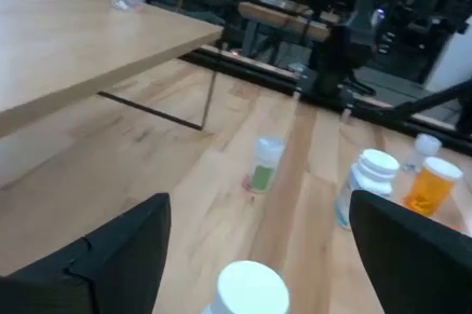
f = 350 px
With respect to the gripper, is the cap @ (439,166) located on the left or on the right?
right

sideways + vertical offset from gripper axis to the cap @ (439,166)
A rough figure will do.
right by 25 cm and down by 11 cm

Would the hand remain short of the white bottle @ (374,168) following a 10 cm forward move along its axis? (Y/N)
Y

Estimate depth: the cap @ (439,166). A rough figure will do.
43 cm

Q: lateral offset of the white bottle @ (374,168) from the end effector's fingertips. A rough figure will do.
right by 14 cm

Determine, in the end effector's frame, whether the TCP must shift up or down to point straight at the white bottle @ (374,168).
down

